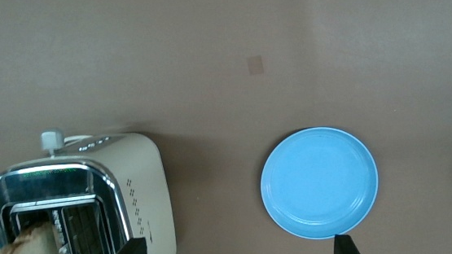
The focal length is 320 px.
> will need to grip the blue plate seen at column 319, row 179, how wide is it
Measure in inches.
7.8 inches
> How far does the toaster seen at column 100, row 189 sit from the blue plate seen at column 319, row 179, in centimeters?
34.0 centimeters
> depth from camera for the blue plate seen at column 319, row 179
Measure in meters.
0.546 meters
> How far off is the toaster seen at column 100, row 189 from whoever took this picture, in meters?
0.358 meters
